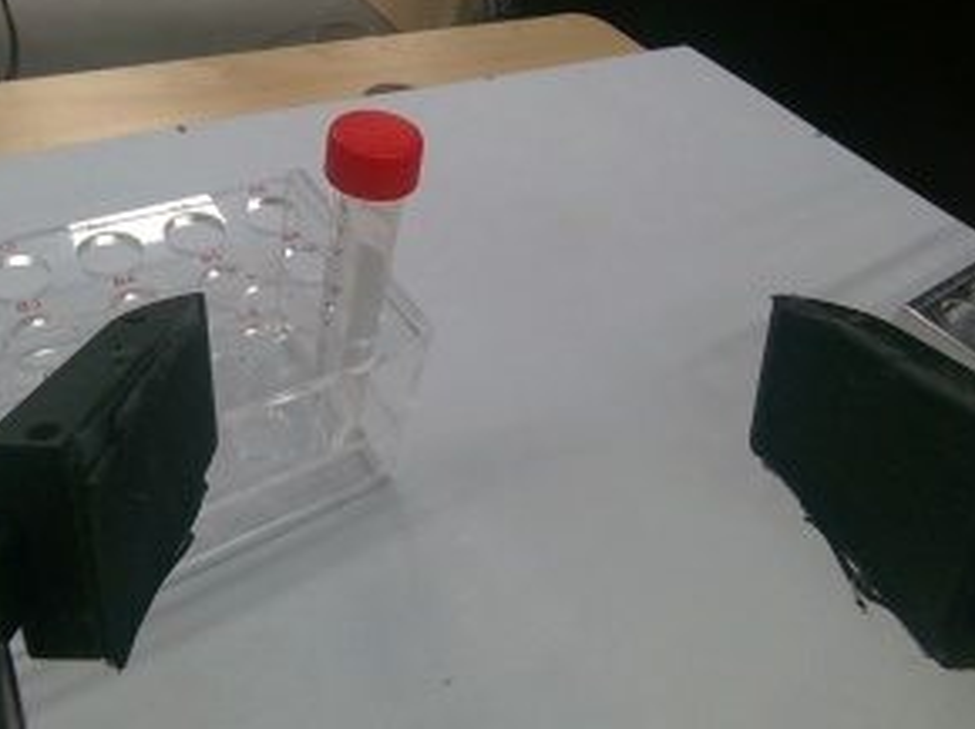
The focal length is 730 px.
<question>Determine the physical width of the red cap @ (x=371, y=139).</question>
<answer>approximately 2.0 cm</answer>
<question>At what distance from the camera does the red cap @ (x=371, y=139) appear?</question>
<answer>approximately 15.6 cm</answer>
